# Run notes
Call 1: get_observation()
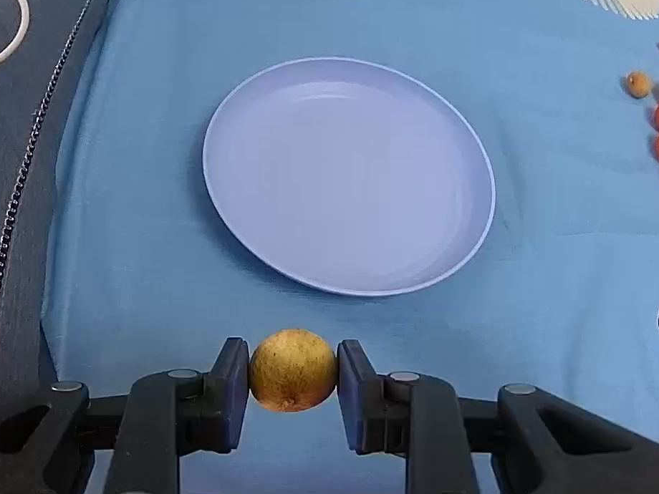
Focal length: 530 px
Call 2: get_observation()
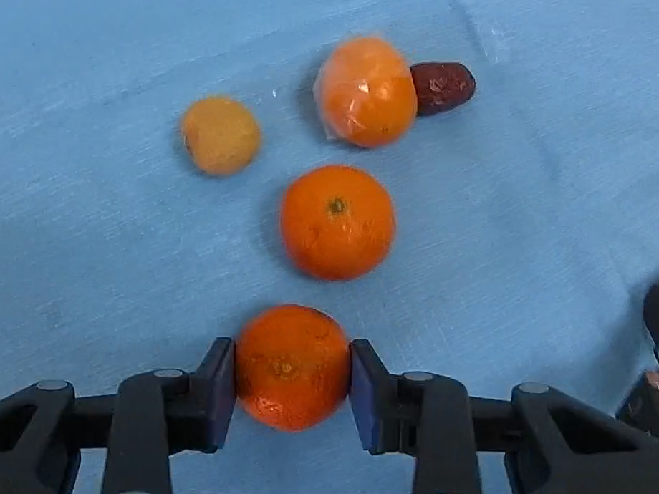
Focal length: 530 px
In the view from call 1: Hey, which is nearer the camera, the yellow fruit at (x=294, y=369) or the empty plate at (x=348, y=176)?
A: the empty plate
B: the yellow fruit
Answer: B
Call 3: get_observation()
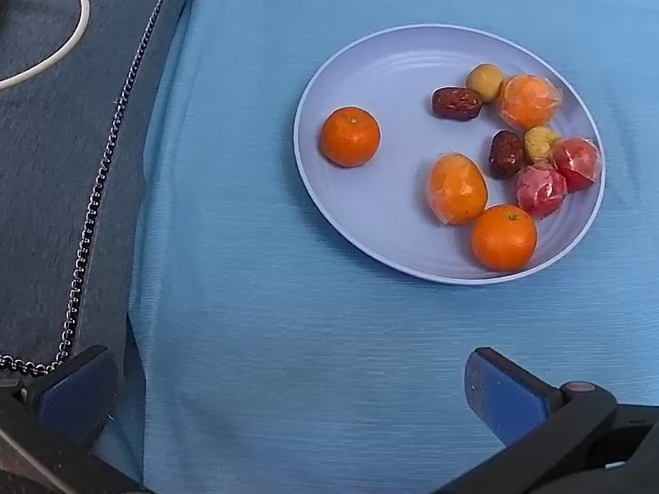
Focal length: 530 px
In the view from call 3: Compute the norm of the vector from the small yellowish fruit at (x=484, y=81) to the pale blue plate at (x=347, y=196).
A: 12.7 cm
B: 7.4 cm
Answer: A
